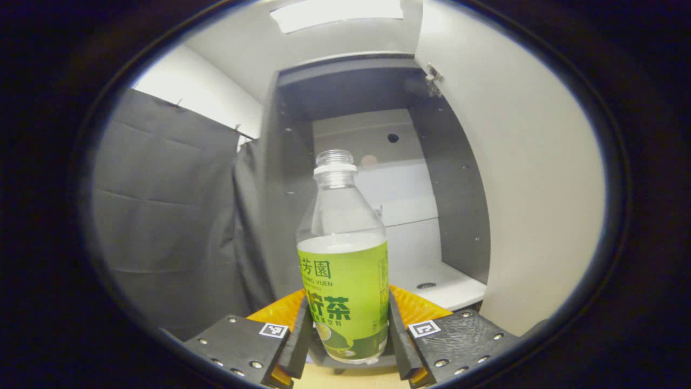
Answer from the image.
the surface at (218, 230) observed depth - 853 mm
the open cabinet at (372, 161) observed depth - 563 mm
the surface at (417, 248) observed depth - 504 mm
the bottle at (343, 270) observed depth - 81 mm
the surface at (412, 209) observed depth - 525 mm
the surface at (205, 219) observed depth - 782 mm
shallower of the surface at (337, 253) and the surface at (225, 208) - The surface at (337, 253)
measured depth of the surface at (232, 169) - 1110 mm
